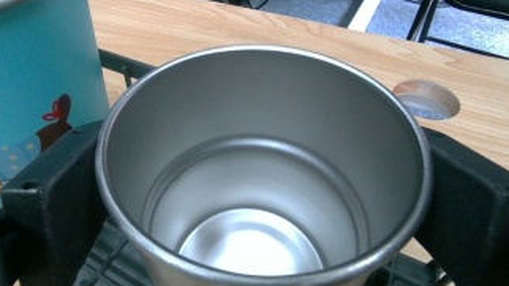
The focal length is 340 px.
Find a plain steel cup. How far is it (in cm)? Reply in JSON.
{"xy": [264, 161], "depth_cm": 12.8}
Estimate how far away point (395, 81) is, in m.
0.297
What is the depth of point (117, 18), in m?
0.406
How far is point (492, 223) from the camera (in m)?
0.060
